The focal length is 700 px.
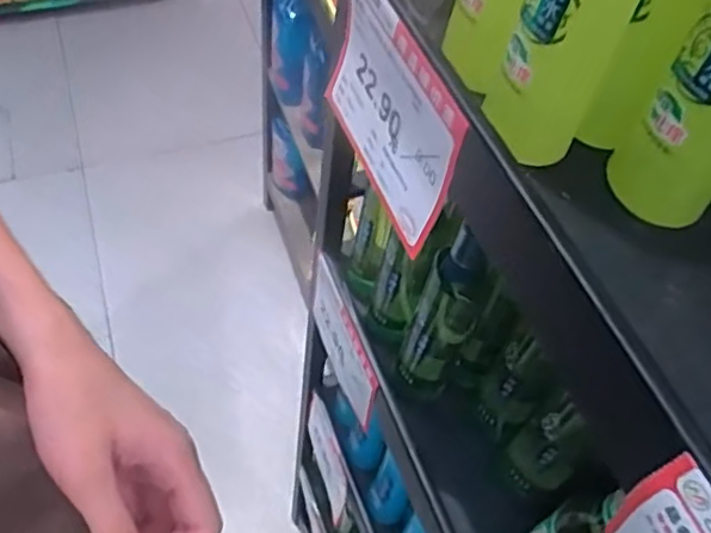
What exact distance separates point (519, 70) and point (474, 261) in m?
0.146

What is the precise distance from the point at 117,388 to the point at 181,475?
0.054 metres

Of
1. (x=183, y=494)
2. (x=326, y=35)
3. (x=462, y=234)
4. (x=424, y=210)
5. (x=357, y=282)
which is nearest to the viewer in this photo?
(x=183, y=494)

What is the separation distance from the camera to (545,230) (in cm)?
29.0

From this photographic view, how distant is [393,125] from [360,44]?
5.6cm

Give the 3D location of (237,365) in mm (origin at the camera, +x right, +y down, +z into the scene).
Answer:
(-274, 229, 1611)

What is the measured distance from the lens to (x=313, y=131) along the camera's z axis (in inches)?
49.71

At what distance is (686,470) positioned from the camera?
0.793 feet

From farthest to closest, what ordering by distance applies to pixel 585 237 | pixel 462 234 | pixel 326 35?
pixel 326 35 > pixel 462 234 > pixel 585 237

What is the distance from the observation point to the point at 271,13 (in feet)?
4.299

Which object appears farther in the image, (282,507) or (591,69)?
(282,507)

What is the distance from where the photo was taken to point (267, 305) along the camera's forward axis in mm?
1679

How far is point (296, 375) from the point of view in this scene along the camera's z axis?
1552mm

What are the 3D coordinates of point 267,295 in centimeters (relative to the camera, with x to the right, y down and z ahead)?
(-21.5, 6.9, 169.6)

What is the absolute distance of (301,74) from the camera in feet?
4.068

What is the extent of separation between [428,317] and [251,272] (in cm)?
132.6

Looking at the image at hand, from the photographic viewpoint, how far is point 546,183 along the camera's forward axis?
1.080 ft

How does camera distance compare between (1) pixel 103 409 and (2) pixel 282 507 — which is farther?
(2) pixel 282 507

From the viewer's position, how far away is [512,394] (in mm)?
504

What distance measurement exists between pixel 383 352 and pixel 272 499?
0.875m

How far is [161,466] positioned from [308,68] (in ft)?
3.157

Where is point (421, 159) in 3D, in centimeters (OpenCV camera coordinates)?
(3.4, -5.7, 37.7)
